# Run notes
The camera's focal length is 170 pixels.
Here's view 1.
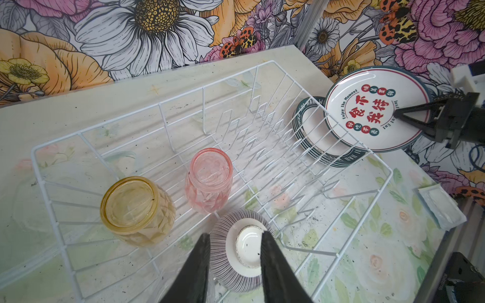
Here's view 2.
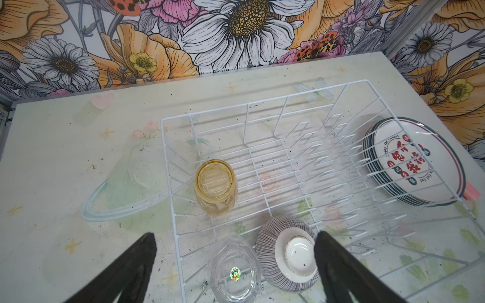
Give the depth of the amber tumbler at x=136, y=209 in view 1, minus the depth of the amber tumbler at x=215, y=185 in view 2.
-57 millimeters
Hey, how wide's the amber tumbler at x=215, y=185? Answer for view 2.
roughly 62 millimeters
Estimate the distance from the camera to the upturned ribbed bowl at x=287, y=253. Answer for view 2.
roughly 251 millimeters
